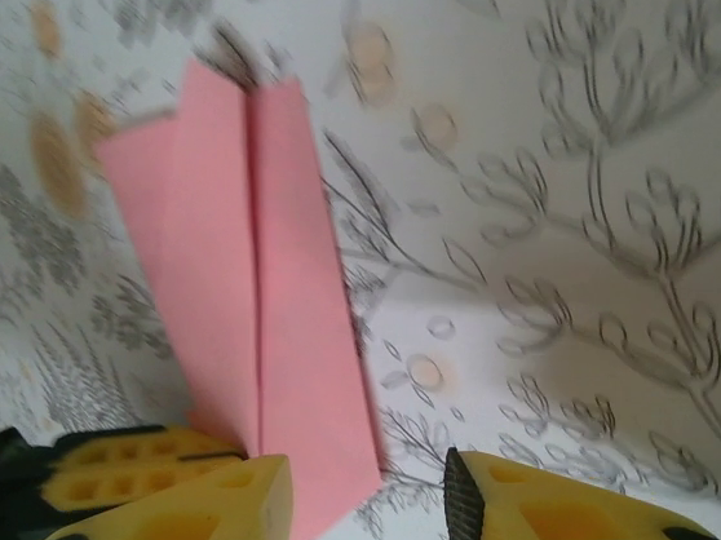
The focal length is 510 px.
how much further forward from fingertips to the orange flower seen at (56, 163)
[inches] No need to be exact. ~5 inches.
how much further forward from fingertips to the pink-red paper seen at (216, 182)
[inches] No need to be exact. ~3 inches.
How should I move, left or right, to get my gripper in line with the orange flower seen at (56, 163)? Left.
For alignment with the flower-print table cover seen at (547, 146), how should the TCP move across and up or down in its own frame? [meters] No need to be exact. Right: 0.03 meters, up: 0.06 meters.
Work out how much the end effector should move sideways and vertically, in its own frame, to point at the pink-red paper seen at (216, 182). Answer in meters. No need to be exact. Left: 0.04 meters, up: 0.04 meters.
